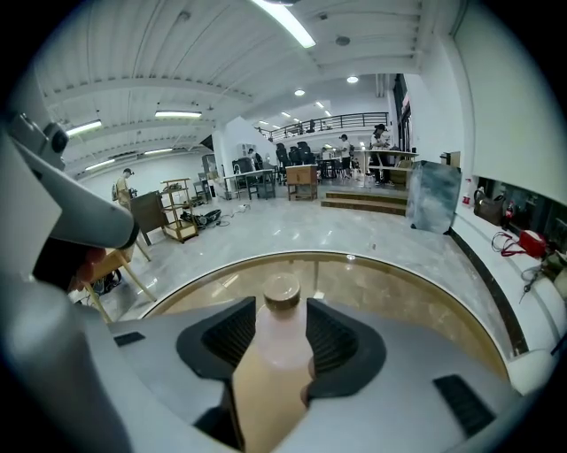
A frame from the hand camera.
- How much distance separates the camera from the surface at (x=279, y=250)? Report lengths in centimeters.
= 114.4
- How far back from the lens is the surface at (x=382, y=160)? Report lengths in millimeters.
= 2273
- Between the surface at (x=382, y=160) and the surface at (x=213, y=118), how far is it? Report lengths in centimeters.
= 474.3
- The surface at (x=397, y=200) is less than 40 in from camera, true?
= Nope
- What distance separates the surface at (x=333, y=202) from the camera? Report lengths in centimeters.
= 215.1
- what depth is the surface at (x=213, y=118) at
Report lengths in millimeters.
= 3098
